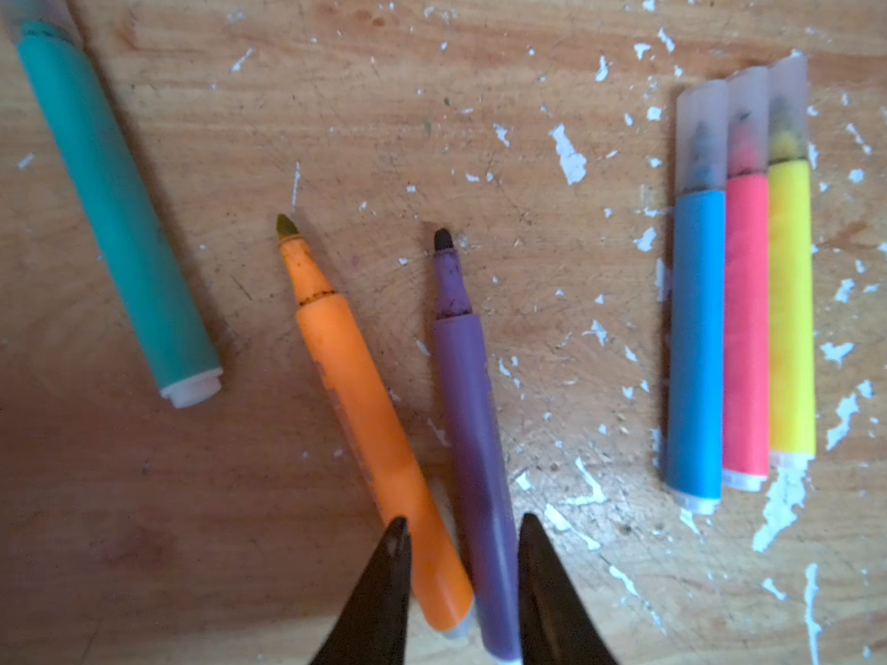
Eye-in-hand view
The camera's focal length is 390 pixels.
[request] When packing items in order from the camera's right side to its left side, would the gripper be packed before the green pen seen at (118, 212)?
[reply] yes
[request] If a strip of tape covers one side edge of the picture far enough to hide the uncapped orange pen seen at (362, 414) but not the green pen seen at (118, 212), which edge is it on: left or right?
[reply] right
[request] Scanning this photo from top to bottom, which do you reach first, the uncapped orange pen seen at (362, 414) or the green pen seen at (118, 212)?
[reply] the green pen
